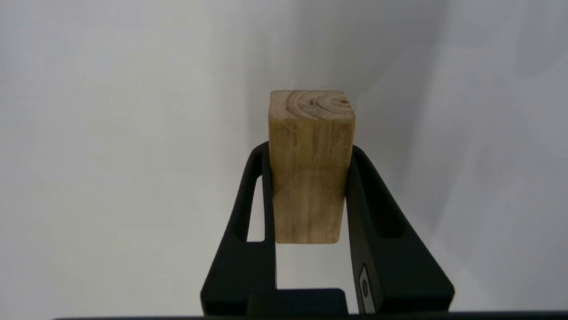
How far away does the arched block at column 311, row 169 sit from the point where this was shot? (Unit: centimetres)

10.1

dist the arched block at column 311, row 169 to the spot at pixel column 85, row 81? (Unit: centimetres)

12.7

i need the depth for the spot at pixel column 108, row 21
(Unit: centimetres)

13.0

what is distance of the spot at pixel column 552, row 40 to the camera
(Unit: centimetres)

11.8

